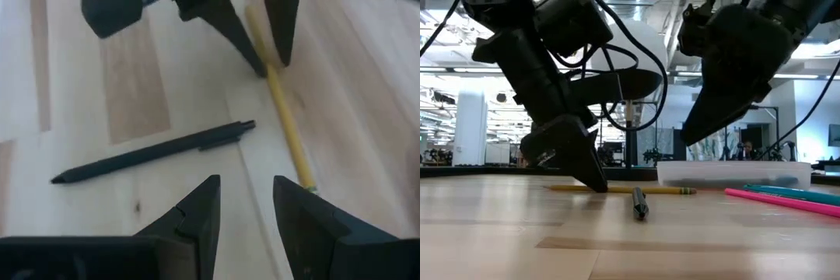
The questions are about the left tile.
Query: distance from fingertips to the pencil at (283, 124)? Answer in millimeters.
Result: Estimated at 87 mm.
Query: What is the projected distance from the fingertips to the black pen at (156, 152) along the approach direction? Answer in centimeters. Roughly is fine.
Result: 7 cm or so.
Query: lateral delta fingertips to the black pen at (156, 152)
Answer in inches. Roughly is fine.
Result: About 2 in to the left.
